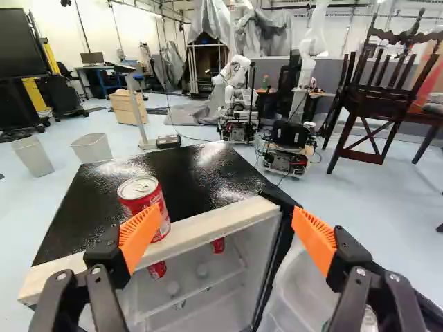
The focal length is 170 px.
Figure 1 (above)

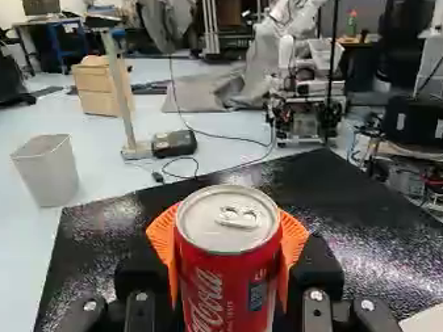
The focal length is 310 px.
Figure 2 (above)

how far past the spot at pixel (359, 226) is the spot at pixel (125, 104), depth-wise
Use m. 2.00
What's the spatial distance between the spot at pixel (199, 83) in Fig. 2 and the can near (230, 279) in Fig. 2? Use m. 4.00
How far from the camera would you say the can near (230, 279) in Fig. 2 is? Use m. 0.16
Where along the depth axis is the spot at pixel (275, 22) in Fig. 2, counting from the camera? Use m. 2.17
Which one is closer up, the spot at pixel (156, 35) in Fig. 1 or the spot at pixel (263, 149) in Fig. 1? spot at pixel (263, 149) in Fig. 1
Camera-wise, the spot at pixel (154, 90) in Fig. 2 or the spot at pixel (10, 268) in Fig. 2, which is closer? spot at pixel (10, 268) in Fig. 2
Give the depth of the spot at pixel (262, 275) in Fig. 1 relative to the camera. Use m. 0.52
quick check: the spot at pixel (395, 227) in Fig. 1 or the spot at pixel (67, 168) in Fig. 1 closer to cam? spot at pixel (395, 227) in Fig. 1
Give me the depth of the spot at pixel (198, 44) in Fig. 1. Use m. 4.29
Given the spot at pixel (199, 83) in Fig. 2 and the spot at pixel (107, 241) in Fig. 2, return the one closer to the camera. spot at pixel (107, 241) in Fig. 2
